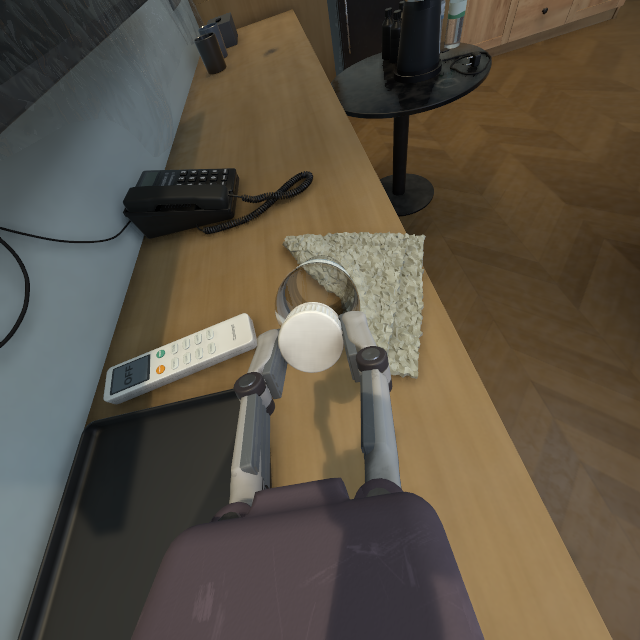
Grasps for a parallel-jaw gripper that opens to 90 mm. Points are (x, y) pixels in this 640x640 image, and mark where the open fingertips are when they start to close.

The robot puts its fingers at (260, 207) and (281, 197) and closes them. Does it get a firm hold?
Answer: No

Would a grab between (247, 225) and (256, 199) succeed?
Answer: Yes

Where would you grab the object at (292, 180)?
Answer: [[278, 185], [280, 206]]

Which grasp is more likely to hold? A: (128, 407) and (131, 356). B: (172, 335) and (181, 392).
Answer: B

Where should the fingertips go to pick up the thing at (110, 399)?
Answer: [[182, 336], [184, 384]]

